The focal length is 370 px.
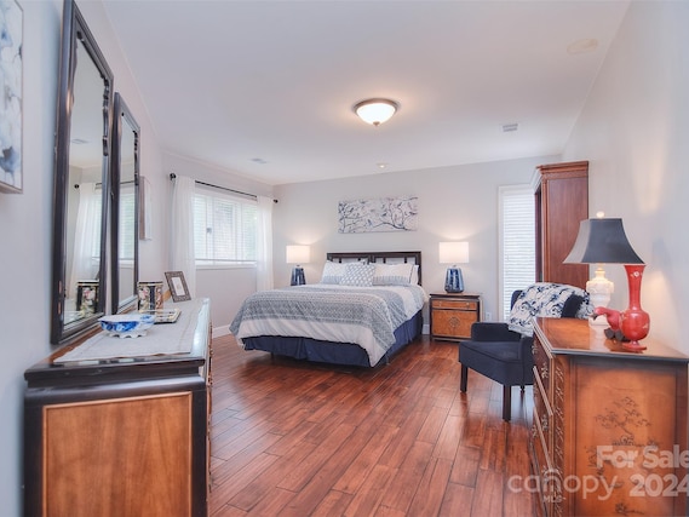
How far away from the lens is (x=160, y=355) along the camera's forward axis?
1.12 m

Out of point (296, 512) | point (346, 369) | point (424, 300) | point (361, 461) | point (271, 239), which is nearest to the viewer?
point (296, 512)

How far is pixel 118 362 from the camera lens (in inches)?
41.4

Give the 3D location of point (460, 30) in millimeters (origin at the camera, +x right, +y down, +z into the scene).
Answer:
(690, -1358, 2253)

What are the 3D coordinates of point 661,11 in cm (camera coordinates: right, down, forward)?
(138, -108, 167)

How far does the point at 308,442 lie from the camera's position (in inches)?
91.4

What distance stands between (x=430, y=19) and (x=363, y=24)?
0.38m

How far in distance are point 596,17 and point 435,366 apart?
3.14 m

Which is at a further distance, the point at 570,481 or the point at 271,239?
the point at 271,239

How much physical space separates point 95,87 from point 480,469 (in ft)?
8.63

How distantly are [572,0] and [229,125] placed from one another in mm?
2911

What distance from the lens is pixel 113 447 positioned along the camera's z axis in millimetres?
1006

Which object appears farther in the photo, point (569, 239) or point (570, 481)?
point (569, 239)

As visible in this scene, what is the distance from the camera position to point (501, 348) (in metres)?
2.86

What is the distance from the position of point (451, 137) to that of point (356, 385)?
2.84m

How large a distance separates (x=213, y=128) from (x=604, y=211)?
3.52 meters

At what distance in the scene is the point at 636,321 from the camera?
1491 millimetres

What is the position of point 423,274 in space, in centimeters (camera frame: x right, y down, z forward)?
(119, 24, 573)

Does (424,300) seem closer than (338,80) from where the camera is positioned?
No

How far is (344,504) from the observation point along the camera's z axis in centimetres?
175

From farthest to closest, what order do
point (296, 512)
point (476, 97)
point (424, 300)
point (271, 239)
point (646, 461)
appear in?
1. point (271, 239)
2. point (424, 300)
3. point (476, 97)
4. point (296, 512)
5. point (646, 461)

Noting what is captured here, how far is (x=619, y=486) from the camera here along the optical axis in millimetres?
1358

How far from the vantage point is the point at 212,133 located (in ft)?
13.0
